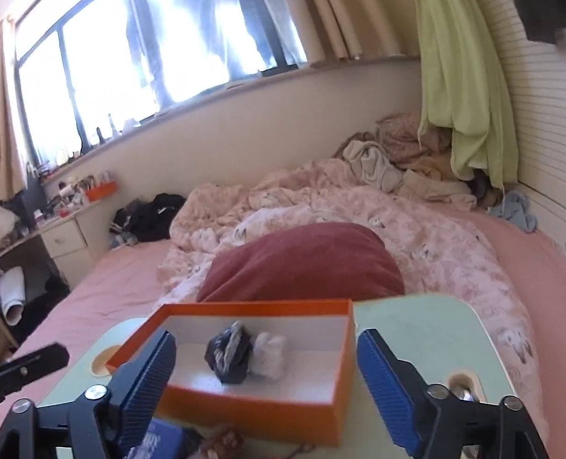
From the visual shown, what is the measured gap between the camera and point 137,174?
4.782ft

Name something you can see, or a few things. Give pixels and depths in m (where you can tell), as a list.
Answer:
- dark red pillow (303, 267): 0.427 m
- orange box (266, 411): 0.180 m
- wide window (173, 29)
- white fluffy ball (269, 356): 0.274 m
- rumpled floral quilt (359, 216): 0.834 m
- pink bed (522, 257)

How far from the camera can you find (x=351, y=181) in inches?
45.35

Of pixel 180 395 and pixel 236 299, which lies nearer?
pixel 180 395

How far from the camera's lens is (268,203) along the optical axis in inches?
39.99

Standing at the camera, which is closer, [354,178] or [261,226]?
[261,226]

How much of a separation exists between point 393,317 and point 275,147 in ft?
3.76

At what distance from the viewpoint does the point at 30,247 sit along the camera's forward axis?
4.506 ft

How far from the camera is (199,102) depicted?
4.273ft

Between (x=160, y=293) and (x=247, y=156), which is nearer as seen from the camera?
(x=160, y=293)

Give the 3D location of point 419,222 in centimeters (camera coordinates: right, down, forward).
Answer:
(38.8, -2.8, 75.5)

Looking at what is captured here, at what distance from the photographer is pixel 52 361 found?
13.4 cm

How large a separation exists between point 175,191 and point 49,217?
87.4cm

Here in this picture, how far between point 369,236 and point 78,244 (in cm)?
140.4

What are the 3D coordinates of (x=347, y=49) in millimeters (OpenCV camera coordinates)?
(279, -765, 1022)

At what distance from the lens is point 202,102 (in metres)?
1.30

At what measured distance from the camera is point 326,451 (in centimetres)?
18.2

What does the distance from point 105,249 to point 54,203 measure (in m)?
0.61
